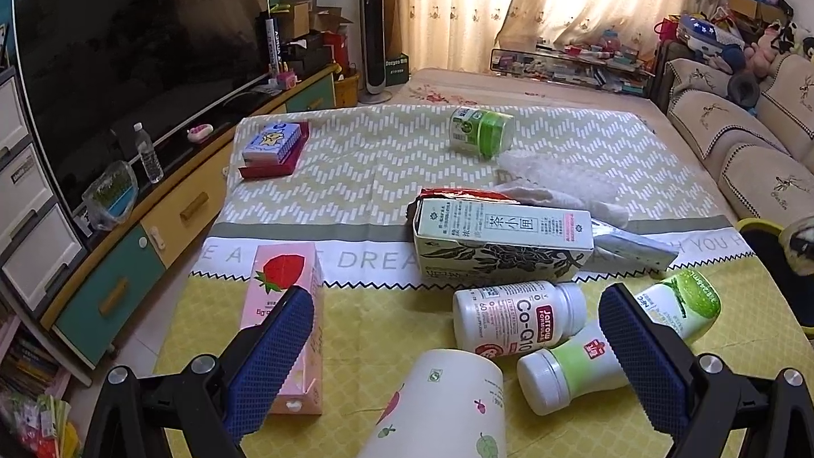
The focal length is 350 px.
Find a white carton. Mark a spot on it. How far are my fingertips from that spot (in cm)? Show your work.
Where the fingertips would meet: at (451, 285), depth ≈ 13.1 cm
White carton: at (463, 238), depth ≈ 21.7 cm
Forward = object depth − fingertip depth = 21.7 − 13.1 = 8.6 cm
Right of the fingertips ≈ 0.7 cm
Down from the fingertips ≈ -0.7 cm
Total distance = √(forward² + right² + down²) = √(8.6² + 0.7² + (-0.7)²) = 8.7 cm
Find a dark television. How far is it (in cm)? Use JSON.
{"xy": [175, 58], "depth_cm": 109.2}
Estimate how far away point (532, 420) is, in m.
0.178
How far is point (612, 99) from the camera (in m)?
2.183
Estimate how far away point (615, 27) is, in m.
2.391
